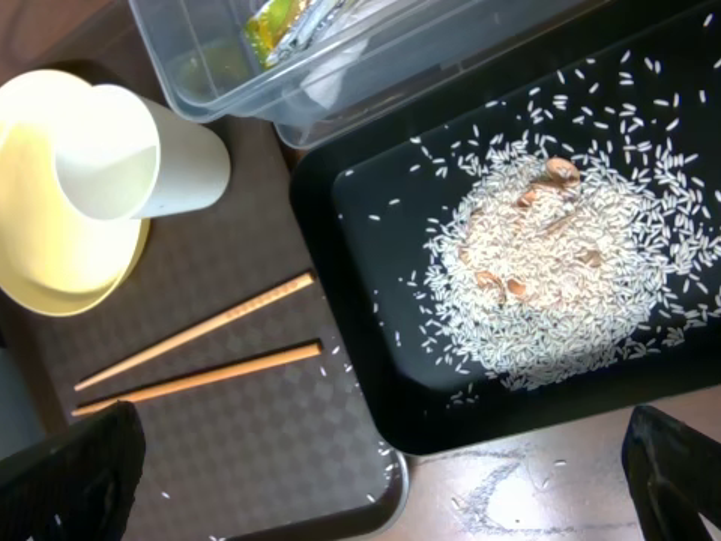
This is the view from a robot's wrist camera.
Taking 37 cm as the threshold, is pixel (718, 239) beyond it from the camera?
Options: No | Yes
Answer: No
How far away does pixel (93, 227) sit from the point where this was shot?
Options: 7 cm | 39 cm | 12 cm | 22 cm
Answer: 39 cm
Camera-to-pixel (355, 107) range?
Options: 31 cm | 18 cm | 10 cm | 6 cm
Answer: 31 cm
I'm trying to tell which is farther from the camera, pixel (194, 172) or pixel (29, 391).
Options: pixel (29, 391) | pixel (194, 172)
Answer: pixel (29, 391)
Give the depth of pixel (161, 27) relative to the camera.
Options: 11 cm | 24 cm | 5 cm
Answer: 24 cm
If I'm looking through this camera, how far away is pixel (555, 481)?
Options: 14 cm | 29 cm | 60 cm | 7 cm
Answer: 29 cm
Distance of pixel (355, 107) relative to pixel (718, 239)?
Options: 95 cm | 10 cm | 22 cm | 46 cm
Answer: 22 cm
